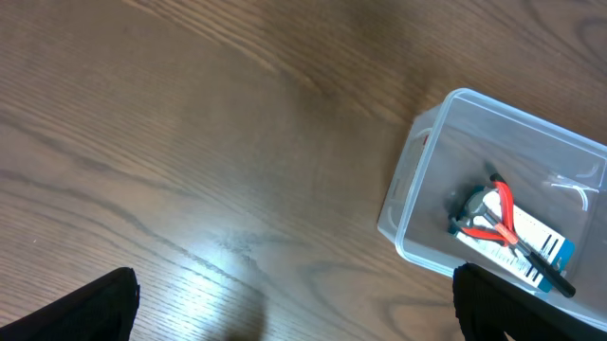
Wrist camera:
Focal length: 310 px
Q: Is the container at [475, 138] less than 100 cm from the gripper's fingertips?
A: yes
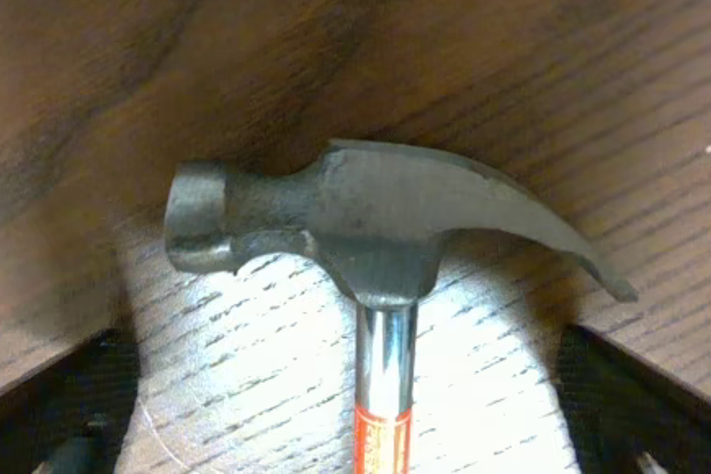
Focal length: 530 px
Q: Is the orange grip less than 2.7 cm from the gripper's fingertips?
A: yes
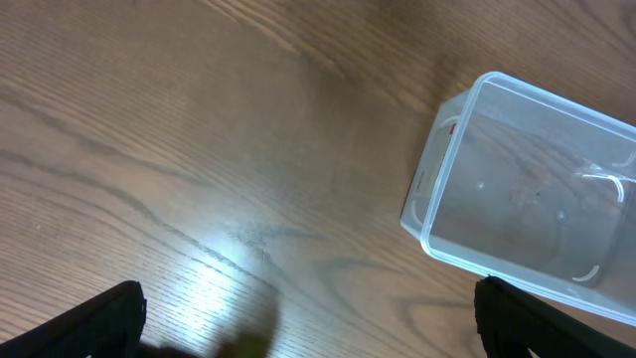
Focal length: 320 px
Q: Is the container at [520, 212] less than 20 cm from the gripper's fingertips?
A: no
